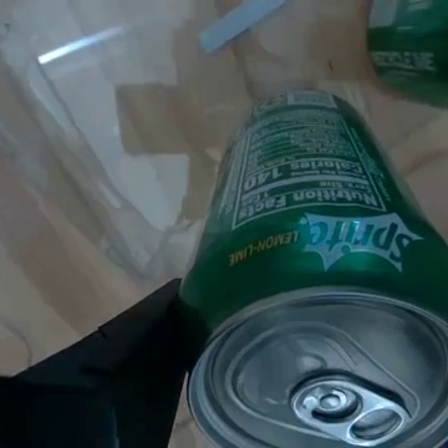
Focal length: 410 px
From the hand camera's perspective, the green soda can located at <327, 249> is offset from the gripper centerline by 2.8cm up.
